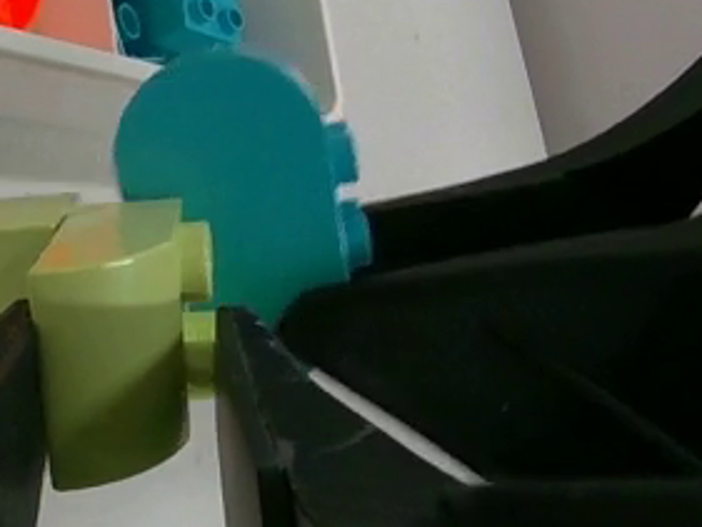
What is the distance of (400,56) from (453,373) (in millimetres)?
424

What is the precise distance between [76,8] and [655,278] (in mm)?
216

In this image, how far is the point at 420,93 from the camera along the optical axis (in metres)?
0.595

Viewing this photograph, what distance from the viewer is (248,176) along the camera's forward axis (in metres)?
0.175

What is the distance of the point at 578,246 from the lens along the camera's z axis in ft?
0.602

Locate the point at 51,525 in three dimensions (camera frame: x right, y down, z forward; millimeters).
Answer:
(-95, 83, 301)

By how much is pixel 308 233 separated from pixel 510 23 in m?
0.612

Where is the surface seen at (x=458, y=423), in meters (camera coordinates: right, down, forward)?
(0.019, 0.029, 0.185)

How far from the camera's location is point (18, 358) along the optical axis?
11.7 cm

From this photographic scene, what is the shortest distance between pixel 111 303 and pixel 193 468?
24.5 cm

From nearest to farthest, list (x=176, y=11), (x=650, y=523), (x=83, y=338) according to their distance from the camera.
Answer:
(x=650, y=523) → (x=83, y=338) → (x=176, y=11)

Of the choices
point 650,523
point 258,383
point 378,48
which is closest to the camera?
point 650,523

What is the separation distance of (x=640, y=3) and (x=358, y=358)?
0.649m

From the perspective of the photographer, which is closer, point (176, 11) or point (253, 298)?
point (253, 298)

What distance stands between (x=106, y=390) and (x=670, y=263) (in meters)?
0.101

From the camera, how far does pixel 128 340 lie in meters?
0.133

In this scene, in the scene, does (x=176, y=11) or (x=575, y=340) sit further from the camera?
(x=176, y=11)

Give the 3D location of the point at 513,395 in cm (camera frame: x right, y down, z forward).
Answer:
(2.8, 2.4, 18.5)

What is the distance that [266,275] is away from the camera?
0.179 metres

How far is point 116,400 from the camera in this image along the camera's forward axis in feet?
0.440

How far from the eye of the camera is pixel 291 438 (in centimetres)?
9.3

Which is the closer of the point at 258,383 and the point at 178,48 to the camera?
the point at 258,383

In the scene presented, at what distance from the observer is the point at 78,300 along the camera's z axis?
12.8 centimetres
